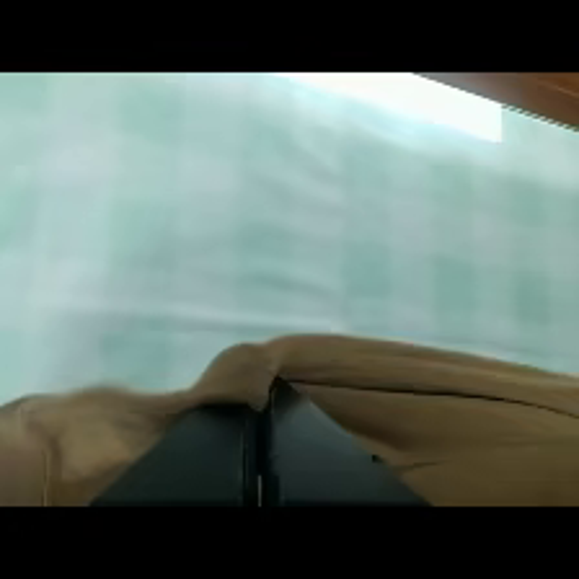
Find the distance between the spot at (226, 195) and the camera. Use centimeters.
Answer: 39 cm
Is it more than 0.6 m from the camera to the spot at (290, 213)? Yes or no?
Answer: no
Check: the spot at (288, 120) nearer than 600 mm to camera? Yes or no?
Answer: yes
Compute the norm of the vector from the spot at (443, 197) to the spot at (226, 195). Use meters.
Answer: 0.17 m
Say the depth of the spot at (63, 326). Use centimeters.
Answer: 34 cm
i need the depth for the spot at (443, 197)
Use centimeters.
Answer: 46 cm
